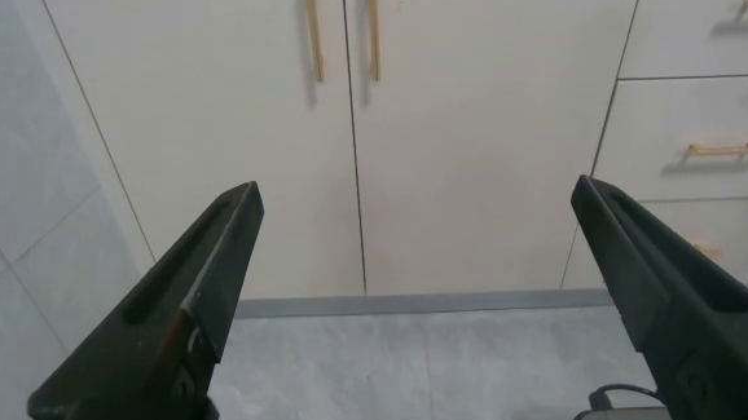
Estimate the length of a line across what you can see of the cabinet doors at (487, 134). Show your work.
Real size ≈ 37.9 cm
Opposite edges: (356, 134), (598, 134)
Size in pixels = 598 - 356 = 242 px
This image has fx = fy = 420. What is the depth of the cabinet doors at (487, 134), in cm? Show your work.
Depth = focal length * real size / size in pixels = 420 * 37.9 / 242 = 65.8 cm
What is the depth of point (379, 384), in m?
0.839
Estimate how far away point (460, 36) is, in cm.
56.5
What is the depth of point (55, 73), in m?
0.572
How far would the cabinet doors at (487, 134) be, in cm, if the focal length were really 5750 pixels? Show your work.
Depth = focal length * real size / size in pixels = 5750 * 37.9 / 242 = 900.5 cm
